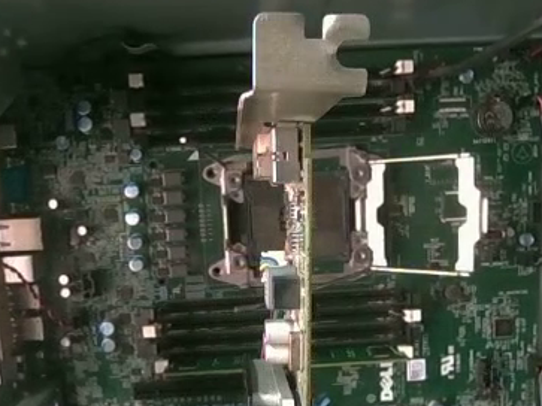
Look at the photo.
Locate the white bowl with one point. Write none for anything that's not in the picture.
none

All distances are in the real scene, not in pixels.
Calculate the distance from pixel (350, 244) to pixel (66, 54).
about 18.4 cm

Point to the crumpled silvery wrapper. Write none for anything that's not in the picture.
none

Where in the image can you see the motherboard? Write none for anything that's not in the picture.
(459, 354)

